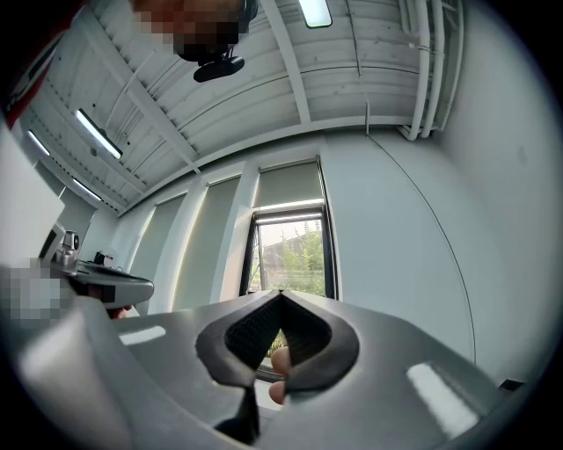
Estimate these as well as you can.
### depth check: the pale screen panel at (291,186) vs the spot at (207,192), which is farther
The spot at (207,192) sits farther back.

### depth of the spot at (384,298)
The spot at (384,298) sits about 0.52 m away.

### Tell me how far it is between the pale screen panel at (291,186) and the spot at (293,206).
My estimate is 0.24 m.

